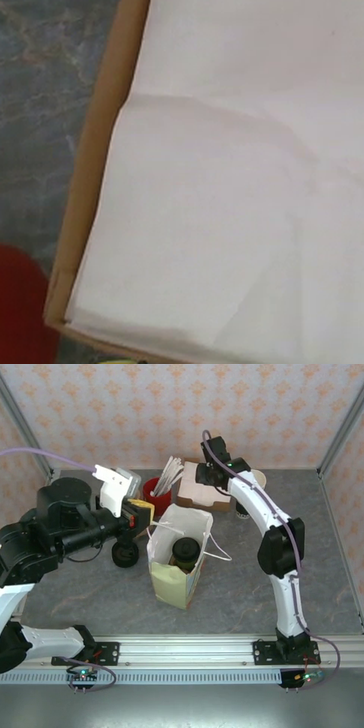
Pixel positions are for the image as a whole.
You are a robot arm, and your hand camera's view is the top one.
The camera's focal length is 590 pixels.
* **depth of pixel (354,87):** 24.1 centimetres
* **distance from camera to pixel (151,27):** 27.8 centimetres
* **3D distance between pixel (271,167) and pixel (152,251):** 5.9 centimetres
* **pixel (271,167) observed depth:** 24.2 centimetres
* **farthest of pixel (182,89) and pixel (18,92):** pixel (18,92)
